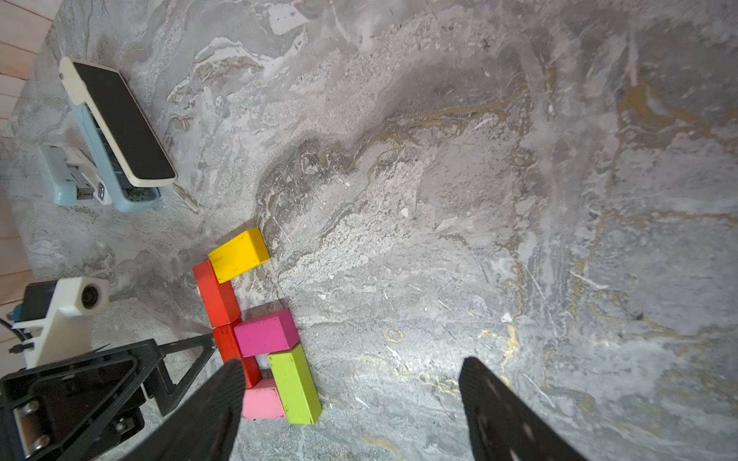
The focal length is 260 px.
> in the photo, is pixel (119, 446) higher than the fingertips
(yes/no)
no
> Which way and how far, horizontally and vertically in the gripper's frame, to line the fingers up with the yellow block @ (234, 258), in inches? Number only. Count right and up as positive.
[-4.3, -1.5]
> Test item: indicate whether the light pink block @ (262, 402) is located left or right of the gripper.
left
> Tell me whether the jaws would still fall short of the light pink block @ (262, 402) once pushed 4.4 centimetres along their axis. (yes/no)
yes
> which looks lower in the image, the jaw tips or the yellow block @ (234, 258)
the jaw tips
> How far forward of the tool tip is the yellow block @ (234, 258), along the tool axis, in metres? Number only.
0.133
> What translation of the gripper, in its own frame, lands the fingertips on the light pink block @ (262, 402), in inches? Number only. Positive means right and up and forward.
[-3.5, -6.2, 3.4]
